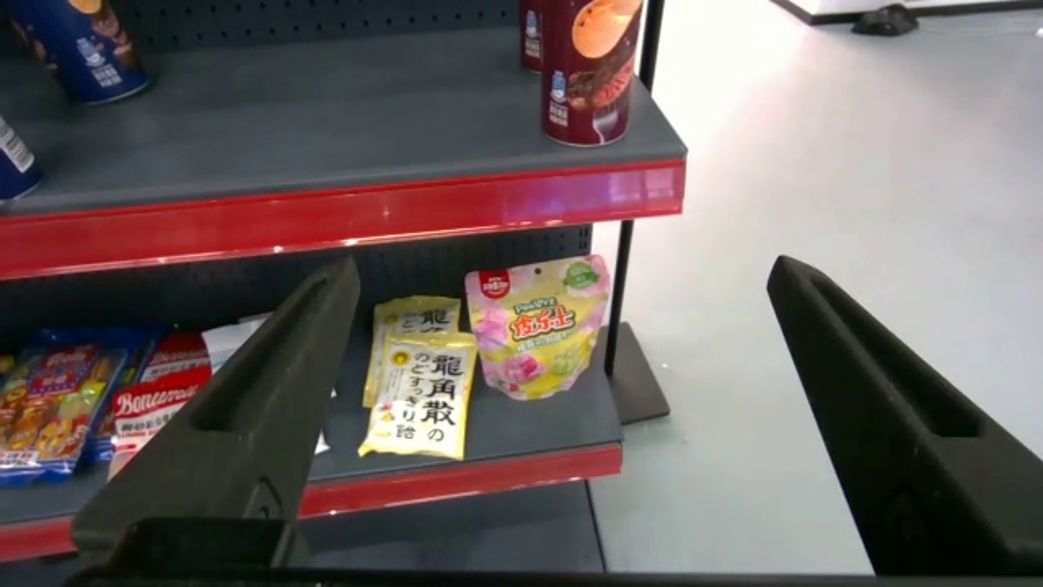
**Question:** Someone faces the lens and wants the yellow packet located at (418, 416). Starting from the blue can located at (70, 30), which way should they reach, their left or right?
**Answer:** Left.

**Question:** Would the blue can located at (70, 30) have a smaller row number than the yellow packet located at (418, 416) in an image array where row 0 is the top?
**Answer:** Yes.

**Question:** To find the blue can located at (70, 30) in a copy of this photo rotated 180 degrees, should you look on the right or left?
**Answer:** Right.

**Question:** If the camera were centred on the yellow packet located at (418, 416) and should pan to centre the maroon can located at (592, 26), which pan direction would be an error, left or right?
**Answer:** Left.

